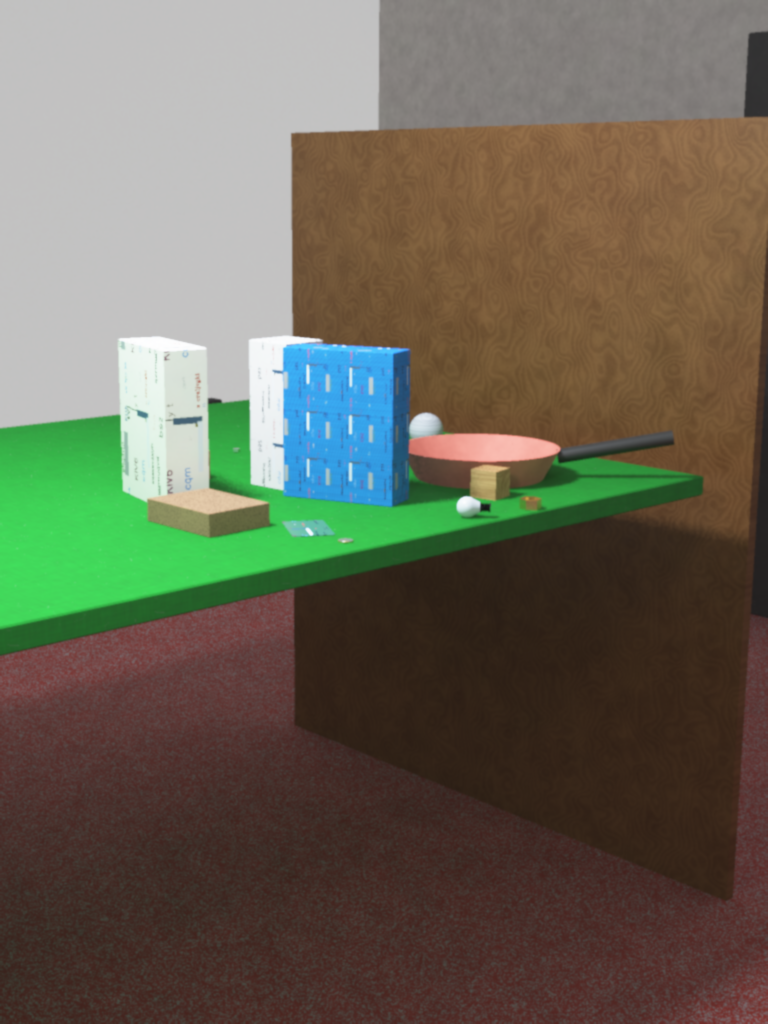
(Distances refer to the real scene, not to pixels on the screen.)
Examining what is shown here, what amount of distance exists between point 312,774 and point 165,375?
1.288m

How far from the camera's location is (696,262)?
7.658 feet

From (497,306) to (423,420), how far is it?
332 mm

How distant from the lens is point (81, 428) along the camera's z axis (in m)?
2.638

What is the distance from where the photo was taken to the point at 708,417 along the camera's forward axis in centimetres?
235.9

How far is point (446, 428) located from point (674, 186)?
2.189 ft

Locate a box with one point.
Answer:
[208, 512]

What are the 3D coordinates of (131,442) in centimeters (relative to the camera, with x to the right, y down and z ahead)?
(-35.0, -9.6, 204.8)

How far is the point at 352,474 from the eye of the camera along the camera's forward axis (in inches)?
79.53

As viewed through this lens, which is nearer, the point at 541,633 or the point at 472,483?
the point at 472,483

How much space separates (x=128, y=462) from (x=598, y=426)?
85.9cm

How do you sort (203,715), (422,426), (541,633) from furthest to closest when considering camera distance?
(203,715), (541,633), (422,426)

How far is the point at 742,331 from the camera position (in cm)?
229.1

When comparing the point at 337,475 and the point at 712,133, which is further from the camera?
the point at 712,133

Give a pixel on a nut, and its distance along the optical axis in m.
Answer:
(530, 503), 1.988 m

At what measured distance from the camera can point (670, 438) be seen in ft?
7.146

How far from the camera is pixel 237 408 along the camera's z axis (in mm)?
2890

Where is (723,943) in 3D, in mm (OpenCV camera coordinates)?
(535, 680, 2331)

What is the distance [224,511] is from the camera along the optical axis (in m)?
1.831
